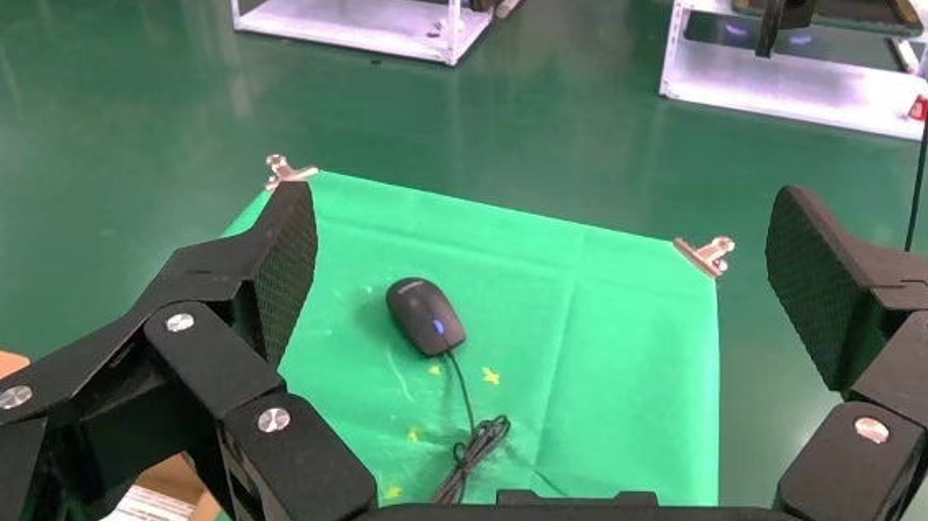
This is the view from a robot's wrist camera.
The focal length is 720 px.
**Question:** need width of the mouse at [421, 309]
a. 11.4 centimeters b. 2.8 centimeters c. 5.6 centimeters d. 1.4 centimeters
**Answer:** c

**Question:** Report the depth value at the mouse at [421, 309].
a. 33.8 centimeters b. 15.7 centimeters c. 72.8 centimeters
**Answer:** c

